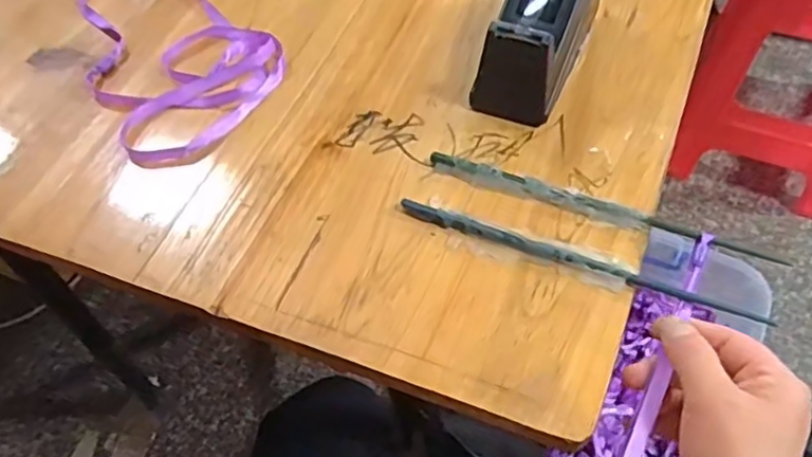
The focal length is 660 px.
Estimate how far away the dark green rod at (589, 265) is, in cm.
41.6
